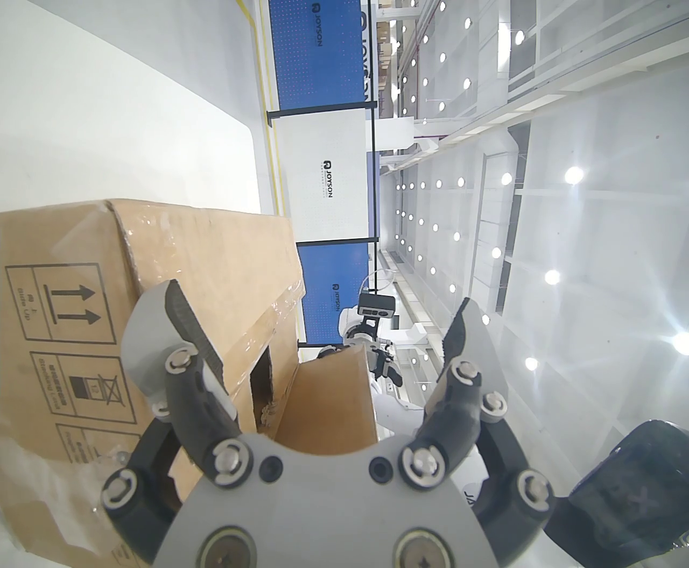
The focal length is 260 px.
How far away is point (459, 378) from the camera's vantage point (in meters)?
0.08

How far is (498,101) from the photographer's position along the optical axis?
386.5cm

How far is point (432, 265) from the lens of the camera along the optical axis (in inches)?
256.88

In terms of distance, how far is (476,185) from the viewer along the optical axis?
4857mm

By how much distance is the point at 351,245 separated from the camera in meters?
3.14

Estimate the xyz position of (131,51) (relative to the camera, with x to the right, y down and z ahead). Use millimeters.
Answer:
(-810, -970, 945)

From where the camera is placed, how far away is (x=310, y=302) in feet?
11.34

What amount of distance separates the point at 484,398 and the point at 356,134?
10.106 ft

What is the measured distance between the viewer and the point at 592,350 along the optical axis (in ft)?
10.66

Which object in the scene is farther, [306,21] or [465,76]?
[465,76]

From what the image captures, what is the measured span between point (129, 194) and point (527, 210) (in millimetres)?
5175

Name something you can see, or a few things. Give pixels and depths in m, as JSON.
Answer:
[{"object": "box", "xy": [81, 322], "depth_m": 0.097}]

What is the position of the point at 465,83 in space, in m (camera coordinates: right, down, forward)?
(2.456, -3.715, 4.410)

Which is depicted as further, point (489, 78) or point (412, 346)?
point (412, 346)

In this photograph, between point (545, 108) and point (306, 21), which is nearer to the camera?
point (306, 21)

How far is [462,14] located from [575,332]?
5.63 meters

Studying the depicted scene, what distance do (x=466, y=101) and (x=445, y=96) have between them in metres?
0.65

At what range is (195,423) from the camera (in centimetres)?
6.5
